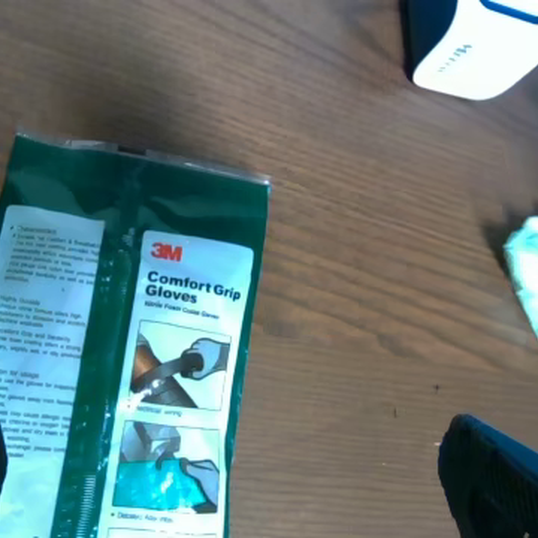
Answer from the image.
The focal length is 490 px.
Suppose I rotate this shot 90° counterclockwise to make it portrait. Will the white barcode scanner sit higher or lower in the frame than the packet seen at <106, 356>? higher
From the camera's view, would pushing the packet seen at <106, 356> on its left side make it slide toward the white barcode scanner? yes
